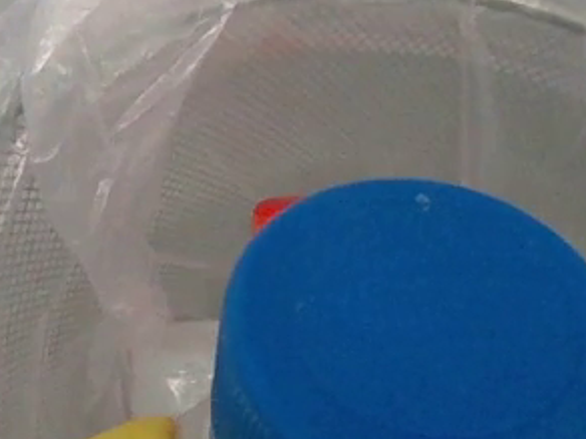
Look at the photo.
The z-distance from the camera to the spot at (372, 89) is 24.8cm.
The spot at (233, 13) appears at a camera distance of 21.0cm.
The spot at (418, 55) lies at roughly 23.8cm from the camera.
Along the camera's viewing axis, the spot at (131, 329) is 28.0cm out.
